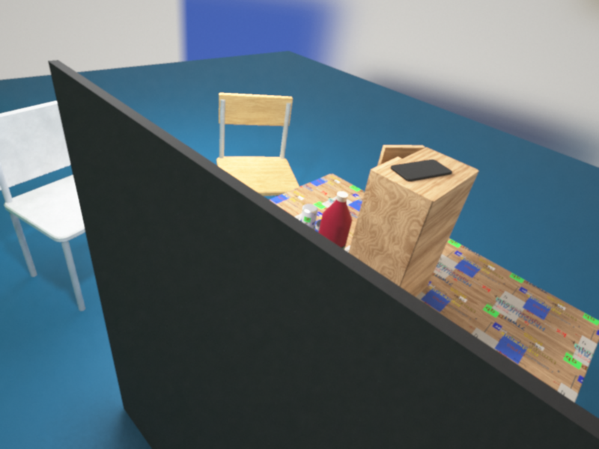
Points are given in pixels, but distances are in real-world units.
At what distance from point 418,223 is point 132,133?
0.644 m

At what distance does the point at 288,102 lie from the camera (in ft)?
7.716

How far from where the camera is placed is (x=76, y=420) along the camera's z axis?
1.549 meters

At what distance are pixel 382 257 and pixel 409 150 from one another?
12.73 inches

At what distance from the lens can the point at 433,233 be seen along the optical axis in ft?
3.412

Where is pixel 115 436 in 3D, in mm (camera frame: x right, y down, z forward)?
(-694, 801, 1521)

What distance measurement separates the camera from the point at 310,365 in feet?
1.818

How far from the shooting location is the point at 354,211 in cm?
163.1

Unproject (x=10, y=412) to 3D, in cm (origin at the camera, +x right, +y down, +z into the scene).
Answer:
(-110.5, 71.9, 153.8)

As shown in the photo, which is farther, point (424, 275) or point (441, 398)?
point (424, 275)

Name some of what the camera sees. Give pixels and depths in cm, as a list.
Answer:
- phone (421, 170): 100.9 cm

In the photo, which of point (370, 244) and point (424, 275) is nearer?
point (370, 244)

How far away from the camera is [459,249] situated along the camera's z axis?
1.514 metres

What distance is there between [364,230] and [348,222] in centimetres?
7.0

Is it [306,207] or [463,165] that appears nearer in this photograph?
[463,165]

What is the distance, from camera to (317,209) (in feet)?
4.455

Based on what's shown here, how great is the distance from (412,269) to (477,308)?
1.182 ft

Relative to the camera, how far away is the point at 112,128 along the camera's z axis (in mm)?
730
